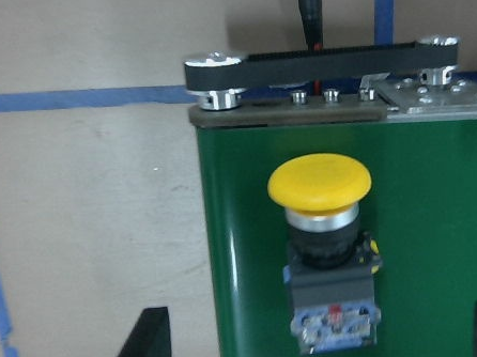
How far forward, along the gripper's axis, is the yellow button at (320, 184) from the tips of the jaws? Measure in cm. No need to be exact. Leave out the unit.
4

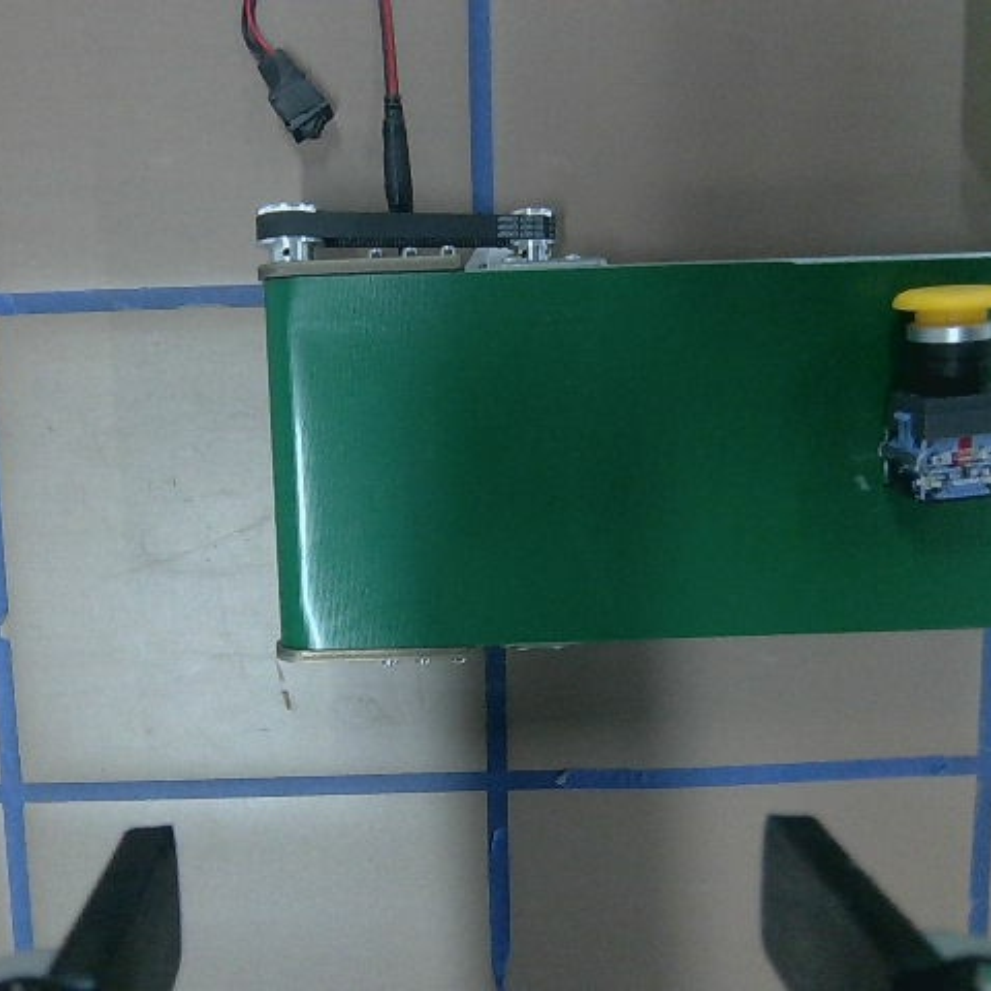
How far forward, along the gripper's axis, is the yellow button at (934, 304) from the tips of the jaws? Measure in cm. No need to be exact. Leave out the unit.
22

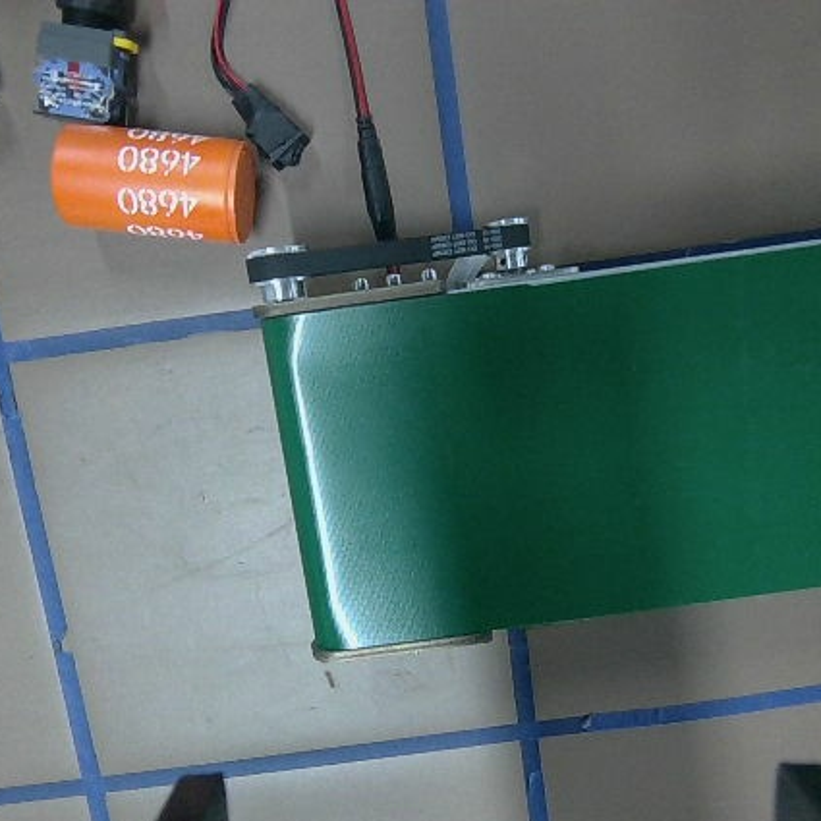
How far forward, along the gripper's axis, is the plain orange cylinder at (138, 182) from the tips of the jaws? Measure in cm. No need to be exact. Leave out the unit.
25

